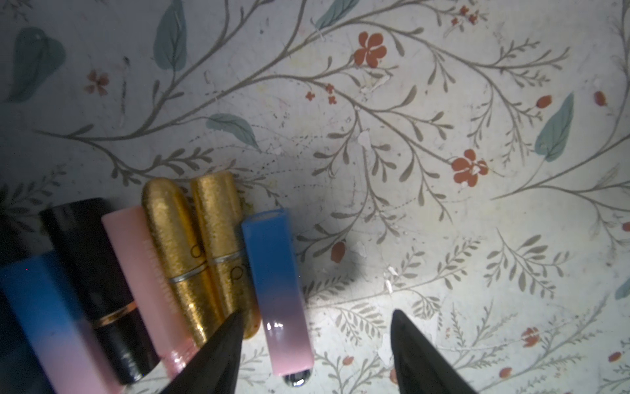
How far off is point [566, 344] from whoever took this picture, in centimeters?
13.4 centimeters
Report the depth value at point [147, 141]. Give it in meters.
0.103 meters
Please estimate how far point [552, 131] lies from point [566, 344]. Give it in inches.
4.8 inches
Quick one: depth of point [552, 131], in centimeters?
11.5 centimeters
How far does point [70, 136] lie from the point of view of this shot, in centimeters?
10.0 centimeters
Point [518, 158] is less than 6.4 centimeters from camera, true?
no
